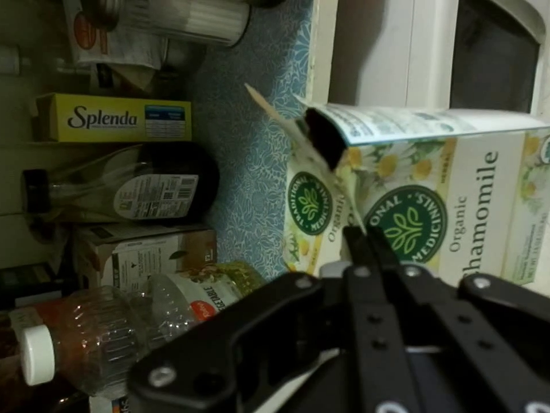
**Question:** Looking at this photo, what's the depth of the lid located at <314, 229>?
1: 35.3 cm 2: 5.4 cm 3: 10.1 cm 4: 18.9 cm
**Answer:** 4: 18.9 cm

**Question:** Can you tell how far point <189, 237> is from the camera?
1: 47.2 cm 2: 75.4 cm
**Answer:** 1: 47.2 cm

**Question:** What is the distance between the lid located at <314, 229> and the box located at <463, 189>, measured point to point?
1: 10.0 cm 2: 6.6 cm
**Answer:** 2: 6.6 cm

**Question:** Guess how far the box located at <463, 189> is from the lens.
1: 8.0 cm 2: 5.4 cm 3: 11.9 cm 4: 17.7 cm
**Answer:** 4: 17.7 cm

**Question:** From the camera's viewpoint, is point <193, 299> closer in than point <402, 214>?
1: Yes 2: No
**Answer:** 2: No

